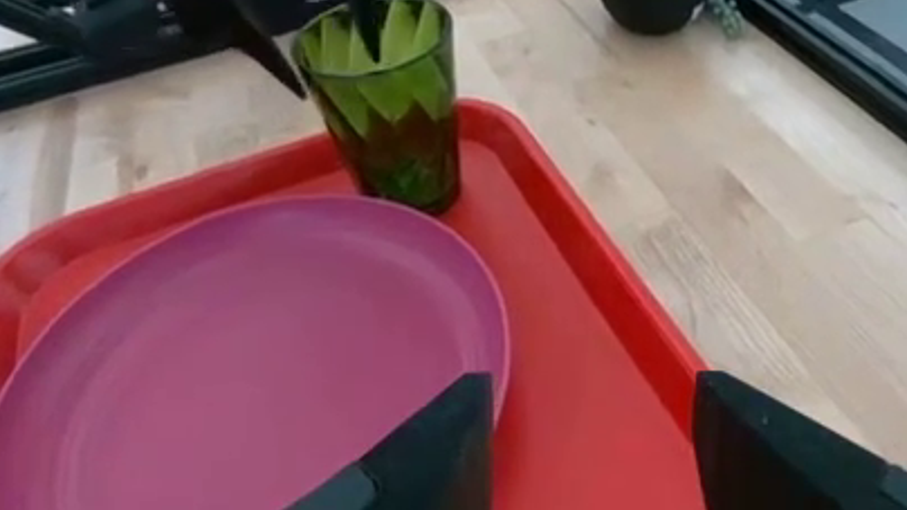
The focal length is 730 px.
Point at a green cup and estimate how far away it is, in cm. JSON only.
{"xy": [387, 93], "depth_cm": 38.9}
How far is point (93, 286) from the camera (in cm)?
38.8
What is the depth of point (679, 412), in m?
0.341
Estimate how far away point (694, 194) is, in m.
0.454
